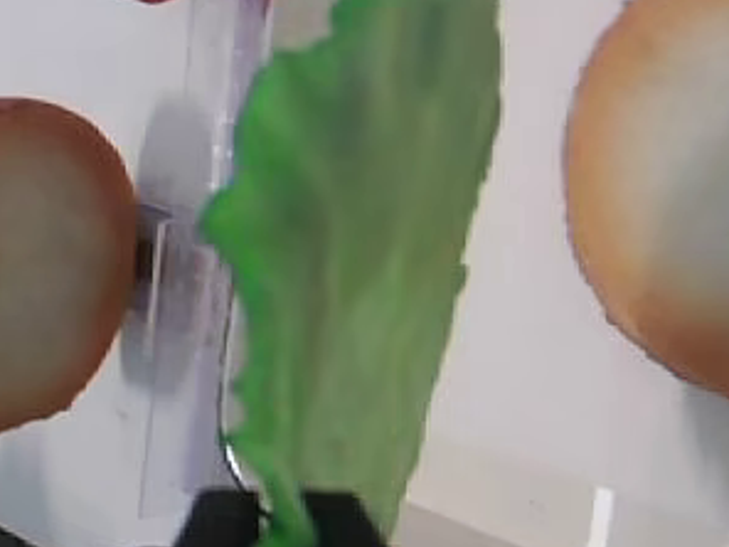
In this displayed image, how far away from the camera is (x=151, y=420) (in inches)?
14.69

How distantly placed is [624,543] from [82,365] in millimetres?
161

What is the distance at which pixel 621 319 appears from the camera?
0.868 ft

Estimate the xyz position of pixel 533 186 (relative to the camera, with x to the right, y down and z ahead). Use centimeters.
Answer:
(4.1, -2.1, 29.7)

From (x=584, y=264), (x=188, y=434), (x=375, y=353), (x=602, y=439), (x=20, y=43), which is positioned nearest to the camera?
(x=375, y=353)

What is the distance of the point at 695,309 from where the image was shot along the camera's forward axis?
0.255 m

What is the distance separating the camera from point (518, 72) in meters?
0.297

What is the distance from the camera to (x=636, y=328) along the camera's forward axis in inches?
10.35

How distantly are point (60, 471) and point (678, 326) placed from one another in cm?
22.9

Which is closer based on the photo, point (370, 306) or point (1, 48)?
point (370, 306)

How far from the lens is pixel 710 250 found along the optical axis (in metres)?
0.252

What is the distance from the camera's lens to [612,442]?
0.288m

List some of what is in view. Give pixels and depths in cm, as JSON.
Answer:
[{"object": "bright green lettuce leaf", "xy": [358, 267], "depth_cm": 13.1}]

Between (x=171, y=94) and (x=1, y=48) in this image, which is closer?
(x=171, y=94)

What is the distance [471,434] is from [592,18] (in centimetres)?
10.6

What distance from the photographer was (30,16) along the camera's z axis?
0.394 meters

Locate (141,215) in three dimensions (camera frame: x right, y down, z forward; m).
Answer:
(-0.069, -0.018, 0.368)

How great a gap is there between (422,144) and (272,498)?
5.5 cm
